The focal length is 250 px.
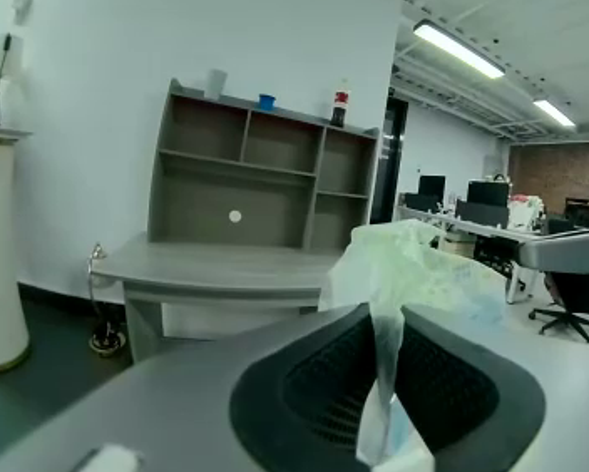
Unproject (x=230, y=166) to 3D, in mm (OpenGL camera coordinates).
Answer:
(-280, 283, -1081)

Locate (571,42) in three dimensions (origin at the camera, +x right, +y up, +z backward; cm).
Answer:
(269.4, 192.3, -103.7)

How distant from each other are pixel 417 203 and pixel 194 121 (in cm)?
334.3

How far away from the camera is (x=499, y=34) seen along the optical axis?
1510mm

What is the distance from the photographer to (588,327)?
4.074 feet

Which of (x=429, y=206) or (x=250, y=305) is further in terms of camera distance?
(x=429, y=206)

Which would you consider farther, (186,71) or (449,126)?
(449,126)

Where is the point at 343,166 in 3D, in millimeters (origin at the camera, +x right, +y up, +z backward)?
(227, 332, -1171)

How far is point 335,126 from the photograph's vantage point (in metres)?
0.999

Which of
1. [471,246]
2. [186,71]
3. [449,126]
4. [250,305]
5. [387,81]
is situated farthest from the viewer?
[449,126]

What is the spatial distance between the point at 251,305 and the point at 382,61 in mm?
1286

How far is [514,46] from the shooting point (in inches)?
61.60

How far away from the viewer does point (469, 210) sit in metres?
2.592

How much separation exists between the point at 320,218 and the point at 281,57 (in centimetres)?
77.3

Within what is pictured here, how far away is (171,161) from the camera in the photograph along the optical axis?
3.387ft

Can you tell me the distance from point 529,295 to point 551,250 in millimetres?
3273

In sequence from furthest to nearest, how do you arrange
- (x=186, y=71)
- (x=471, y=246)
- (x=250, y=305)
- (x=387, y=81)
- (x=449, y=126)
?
(x=449, y=126) → (x=471, y=246) → (x=387, y=81) → (x=186, y=71) → (x=250, y=305)

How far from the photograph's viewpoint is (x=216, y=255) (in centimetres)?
99.4

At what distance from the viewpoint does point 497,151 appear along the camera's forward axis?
3973 millimetres

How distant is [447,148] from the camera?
3841 millimetres

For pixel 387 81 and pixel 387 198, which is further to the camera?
pixel 387 198

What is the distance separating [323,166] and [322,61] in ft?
1.699

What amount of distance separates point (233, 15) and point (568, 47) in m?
3.263
